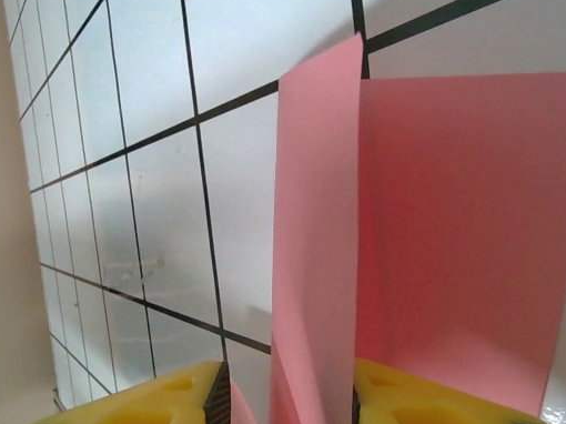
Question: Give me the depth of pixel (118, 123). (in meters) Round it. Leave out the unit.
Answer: 0.29

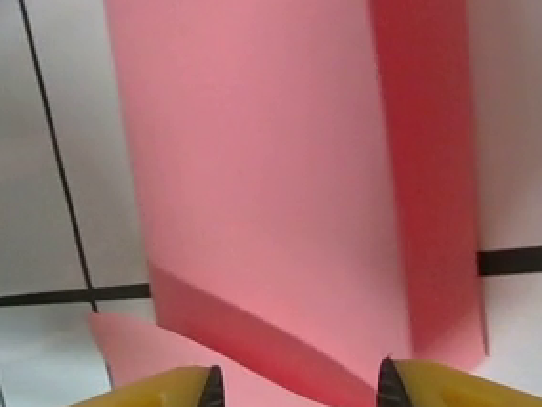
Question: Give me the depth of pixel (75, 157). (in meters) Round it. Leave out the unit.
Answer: 0.21

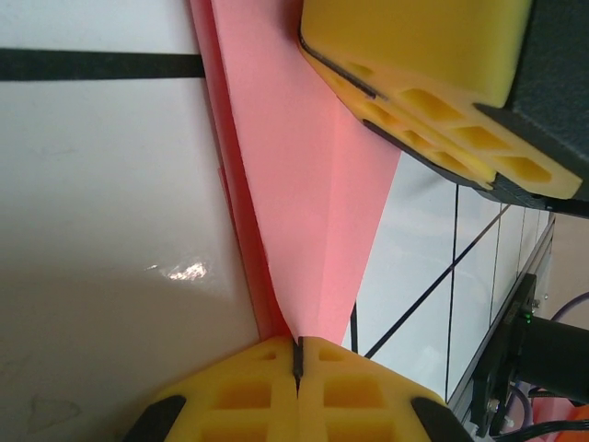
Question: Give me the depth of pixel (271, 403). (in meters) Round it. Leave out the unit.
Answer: 0.06

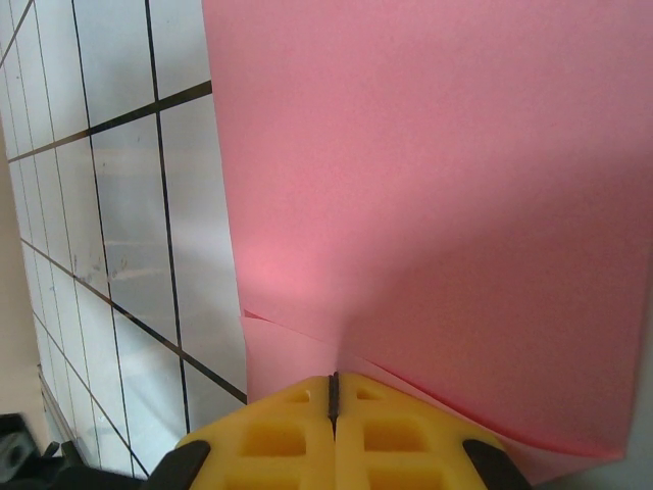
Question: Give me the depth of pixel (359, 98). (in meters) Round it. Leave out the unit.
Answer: 0.08

